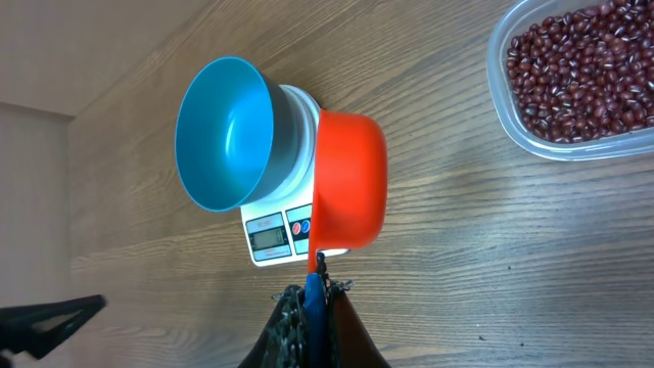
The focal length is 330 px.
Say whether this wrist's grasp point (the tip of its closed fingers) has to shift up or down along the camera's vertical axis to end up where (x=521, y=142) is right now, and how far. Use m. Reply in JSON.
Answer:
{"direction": "up", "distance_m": 0.062}

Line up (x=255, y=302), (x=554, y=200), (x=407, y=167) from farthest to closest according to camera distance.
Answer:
(x=255, y=302), (x=407, y=167), (x=554, y=200)

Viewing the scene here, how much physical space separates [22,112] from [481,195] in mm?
1056

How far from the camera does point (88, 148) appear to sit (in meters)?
0.820

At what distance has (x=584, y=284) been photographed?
0.253 m

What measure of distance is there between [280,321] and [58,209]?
105.5 cm

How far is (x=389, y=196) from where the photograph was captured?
34.9 cm

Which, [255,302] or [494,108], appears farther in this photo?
[255,302]

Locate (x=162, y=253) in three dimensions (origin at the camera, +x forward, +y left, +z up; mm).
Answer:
(600, 293, -128)

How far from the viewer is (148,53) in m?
0.662

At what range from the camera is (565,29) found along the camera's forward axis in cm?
23.0

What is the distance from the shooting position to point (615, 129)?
0.684ft

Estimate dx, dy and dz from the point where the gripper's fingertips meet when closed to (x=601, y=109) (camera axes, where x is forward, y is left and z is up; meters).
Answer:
(0.120, -0.182, 0.083)

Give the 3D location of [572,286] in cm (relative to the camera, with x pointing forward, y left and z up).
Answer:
(25.7, -19.4, -8.1)

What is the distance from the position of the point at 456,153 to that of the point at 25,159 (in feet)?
3.309

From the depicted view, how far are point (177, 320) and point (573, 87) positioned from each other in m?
0.621

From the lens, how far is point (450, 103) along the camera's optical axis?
317mm

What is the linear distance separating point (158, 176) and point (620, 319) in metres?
0.656

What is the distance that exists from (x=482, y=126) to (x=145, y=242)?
618mm

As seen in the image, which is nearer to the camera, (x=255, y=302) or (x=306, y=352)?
(x=306, y=352)

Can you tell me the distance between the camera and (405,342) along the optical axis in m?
0.333

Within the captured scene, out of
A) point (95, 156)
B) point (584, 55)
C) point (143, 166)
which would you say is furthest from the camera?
point (95, 156)

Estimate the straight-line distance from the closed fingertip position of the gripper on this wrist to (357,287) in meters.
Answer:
0.286

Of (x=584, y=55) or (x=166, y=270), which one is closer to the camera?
(x=584, y=55)

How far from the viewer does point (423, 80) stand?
33.3cm

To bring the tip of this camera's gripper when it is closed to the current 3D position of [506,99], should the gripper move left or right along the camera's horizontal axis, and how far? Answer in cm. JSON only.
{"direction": "right", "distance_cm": 12.5}

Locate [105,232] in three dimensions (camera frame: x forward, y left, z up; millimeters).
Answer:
(742, 492, -112)
